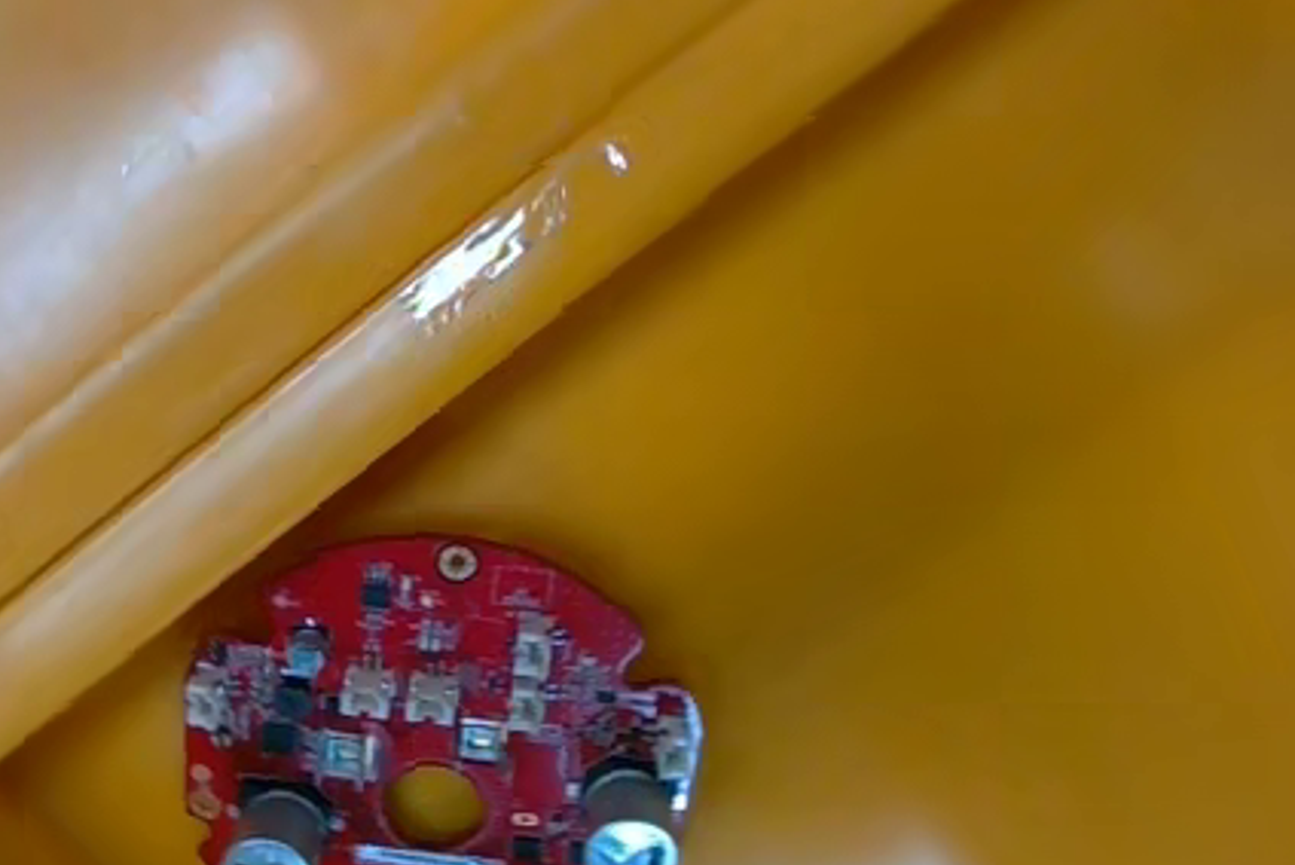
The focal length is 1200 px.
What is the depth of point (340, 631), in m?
0.205
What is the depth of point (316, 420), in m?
0.145
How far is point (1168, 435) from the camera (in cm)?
21.2
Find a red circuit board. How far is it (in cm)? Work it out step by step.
Location: (349, 673)
Opposite edges: (187, 750), (697, 750)
Apparent size = 697 - 187 = 510 px
Real size ≈ 9.1 cm
Depth = focal length · real size / apparent size = 1200 · 9.1 / 510 = 21.4 cm
